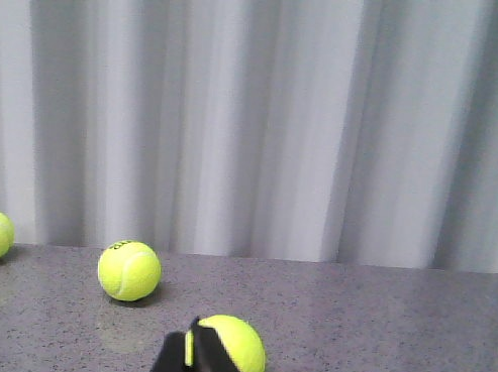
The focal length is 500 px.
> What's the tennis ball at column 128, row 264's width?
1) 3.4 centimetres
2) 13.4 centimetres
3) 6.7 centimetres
3) 6.7 centimetres
